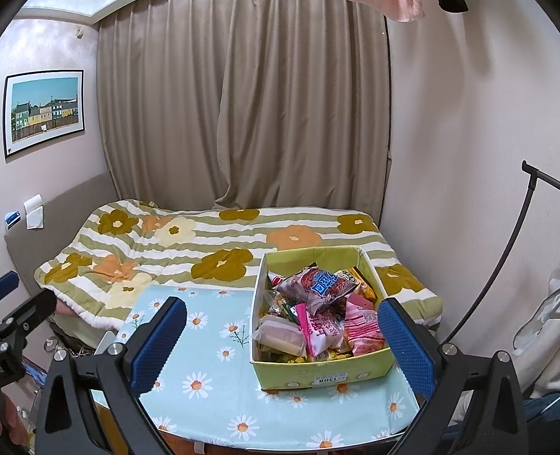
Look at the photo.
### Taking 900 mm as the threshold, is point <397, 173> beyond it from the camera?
yes

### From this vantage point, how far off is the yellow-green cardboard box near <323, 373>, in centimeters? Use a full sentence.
The camera is separated from the yellow-green cardboard box near <323, 373> by 30.5 cm.

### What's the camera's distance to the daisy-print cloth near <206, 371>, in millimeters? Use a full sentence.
From the lens, the daisy-print cloth near <206, 371> is about 386 mm away.

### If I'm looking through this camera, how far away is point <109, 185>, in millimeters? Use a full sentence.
The distance from the camera to point <109, 185> is 1454 mm.

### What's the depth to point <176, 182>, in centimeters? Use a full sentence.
From the viewpoint of this photo, point <176, 182> is 165.6 cm away.

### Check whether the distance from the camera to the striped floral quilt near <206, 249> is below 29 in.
no

